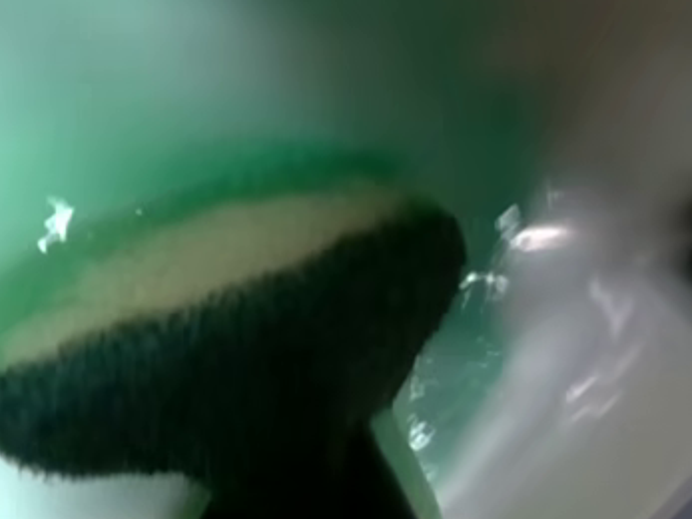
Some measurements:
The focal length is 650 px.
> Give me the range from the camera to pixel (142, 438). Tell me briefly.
About 2.6 in.
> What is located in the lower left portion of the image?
It is a dark, rough-textured object with a wide, rounded head, which cannot be identified with certainty.
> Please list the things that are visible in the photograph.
Dark fuzzy-edged object, beige patch, glossy green surface, shiny greyish-white surface
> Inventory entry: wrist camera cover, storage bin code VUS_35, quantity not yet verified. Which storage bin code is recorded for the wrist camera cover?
The recorded storage bin code is VUS_35.
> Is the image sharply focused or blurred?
Blurred
